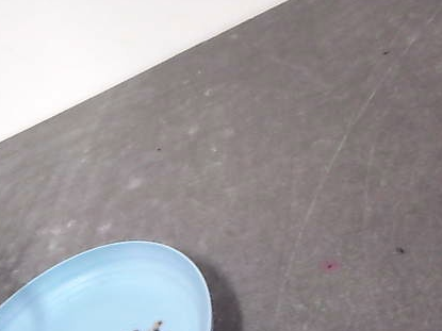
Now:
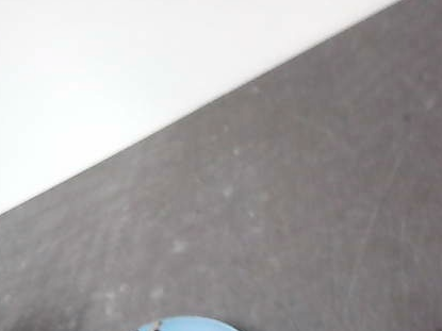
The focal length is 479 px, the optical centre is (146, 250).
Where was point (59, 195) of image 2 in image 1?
[21, 142]
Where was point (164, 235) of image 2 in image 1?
[121, 173]
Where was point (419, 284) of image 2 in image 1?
[382, 206]
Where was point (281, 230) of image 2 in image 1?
[242, 162]
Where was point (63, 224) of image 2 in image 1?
[20, 167]
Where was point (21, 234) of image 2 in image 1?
out of view
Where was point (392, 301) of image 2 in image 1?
[351, 223]
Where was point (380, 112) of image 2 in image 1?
[360, 49]
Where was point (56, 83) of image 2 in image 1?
[24, 17]
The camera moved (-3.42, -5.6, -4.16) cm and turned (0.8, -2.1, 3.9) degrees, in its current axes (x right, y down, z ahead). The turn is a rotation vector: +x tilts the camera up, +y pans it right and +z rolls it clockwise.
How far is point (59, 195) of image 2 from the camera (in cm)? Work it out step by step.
Same point in image 1: (21, 142)
Lens distortion: small
Corrected for the turn = (21, 142) rotated by (-0.8, 2.1, -3.9) degrees = (33, 158)
Disparity in y = 158 − 195 = -37 px
Pixels from centre = 158 − 250 = -92 px
Depth = (focal length × move down − pixels from centre × move ahead) ÷ disparity = (479 × (-5.6) − (-92) × (-4.16)) ÷ (-37) = (-2682.4 − 382.72) ÷ (-37) = -3065.12 ÷ (-37) = 82.8 cm
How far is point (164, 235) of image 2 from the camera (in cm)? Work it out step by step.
Same point in image 1: (121, 173)
Lens distortion: small
Corrected for the turn = (121, 173) rotated by (-0.8, 2.1, -3.9) degrees = (134, 181)
Disparity in y = 181 − 235 = -54 px
Pixels from centre = 181 − 250 = -69 px
Depth = (focal length × move down − pixels from centre × move ahead) ÷ disparity = (479 × (-5.6) − (-69) × (-4.16)) ÷ (-54) = (-2682.4 − 287.04) ÷ (-54) = -2969.44 ÷ (-54) = 55.0 cm
